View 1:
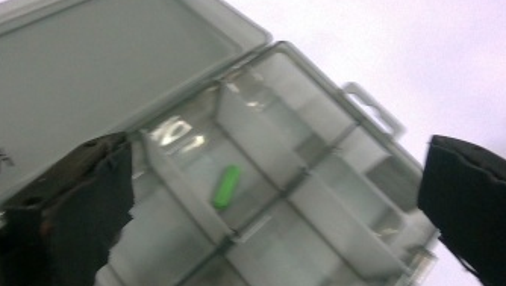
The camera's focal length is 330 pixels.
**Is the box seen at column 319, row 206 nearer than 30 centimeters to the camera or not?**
Yes.

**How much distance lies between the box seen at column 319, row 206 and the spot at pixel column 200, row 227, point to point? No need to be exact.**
Around 6 centimeters.

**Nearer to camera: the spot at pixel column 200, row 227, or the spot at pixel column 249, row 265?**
The spot at pixel column 249, row 265.

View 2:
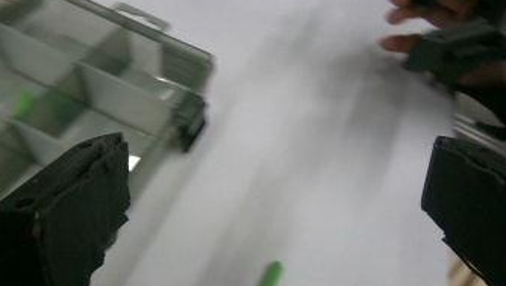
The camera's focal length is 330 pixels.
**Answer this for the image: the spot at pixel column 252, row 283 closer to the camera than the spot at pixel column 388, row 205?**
Yes.

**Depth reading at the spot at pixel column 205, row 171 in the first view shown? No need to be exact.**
Around 19 centimeters.

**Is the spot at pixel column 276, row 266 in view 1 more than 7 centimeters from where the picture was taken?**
Yes.

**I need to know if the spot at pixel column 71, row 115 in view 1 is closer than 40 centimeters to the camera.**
Yes.

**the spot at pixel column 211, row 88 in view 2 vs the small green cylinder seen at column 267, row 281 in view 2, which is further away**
The spot at pixel column 211, row 88 in view 2.

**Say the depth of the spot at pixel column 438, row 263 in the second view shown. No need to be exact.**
Around 21 centimeters.

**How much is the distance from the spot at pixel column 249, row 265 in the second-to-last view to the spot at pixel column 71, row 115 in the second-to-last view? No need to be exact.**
Around 13 centimeters.

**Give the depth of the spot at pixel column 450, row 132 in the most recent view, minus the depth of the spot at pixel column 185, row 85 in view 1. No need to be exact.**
8 centimeters.

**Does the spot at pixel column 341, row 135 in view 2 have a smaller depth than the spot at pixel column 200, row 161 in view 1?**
No.

